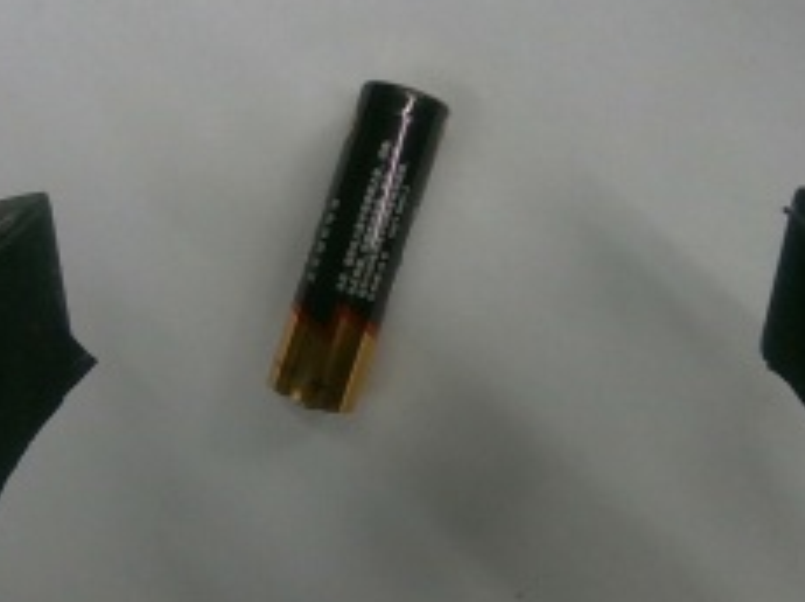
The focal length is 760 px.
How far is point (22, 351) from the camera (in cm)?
7.9
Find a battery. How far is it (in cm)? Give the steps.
Location: (327, 348)
Edges: (308, 403), (409, 90)
Size in the image = sqrt((409 - 308)^2 + (403 - 90)^2) = 329 px
Actual size: about 4.9 cm
Distance from the camera = focal length * actual size / size in the image = 760 * 4.9 / 329 = 11.3 cm
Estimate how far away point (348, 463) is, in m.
0.126
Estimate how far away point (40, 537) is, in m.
0.131
